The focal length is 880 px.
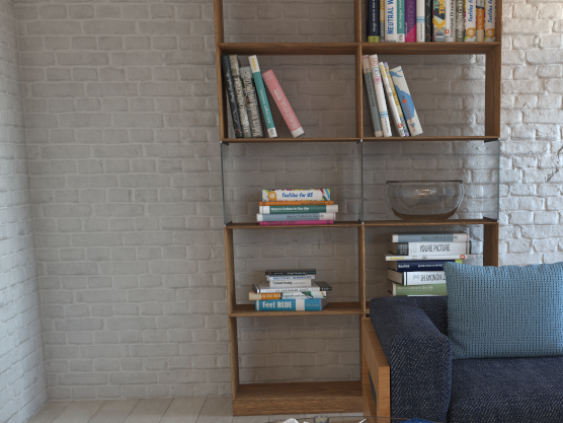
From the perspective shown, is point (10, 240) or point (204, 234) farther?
point (204, 234)

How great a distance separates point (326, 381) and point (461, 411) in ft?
5.88

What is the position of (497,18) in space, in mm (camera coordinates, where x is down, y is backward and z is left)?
(-891, -4239, -1015)

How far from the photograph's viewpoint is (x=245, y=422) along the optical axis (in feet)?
13.7

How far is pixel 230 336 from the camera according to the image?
4.30 metres

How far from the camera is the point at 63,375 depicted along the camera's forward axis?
4753 mm

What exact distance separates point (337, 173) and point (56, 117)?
4.71ft

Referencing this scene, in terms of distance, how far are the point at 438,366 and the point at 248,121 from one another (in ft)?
6.14

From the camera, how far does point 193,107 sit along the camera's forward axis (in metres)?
4.67

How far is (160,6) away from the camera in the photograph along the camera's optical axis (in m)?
4.65

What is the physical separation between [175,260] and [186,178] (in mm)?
427

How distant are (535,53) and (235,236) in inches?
71.1

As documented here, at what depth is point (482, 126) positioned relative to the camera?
4.62 m

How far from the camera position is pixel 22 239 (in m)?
4.53

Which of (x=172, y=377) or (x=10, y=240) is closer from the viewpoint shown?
(x=10, y=240)

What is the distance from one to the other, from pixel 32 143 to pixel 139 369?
4.13 ft

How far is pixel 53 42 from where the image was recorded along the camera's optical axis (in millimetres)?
4682

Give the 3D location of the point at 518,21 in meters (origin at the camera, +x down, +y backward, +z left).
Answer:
(-0.95, -4.60, -1.21)

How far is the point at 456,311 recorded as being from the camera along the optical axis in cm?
355

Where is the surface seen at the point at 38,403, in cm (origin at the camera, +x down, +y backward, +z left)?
(98, -458, 124)
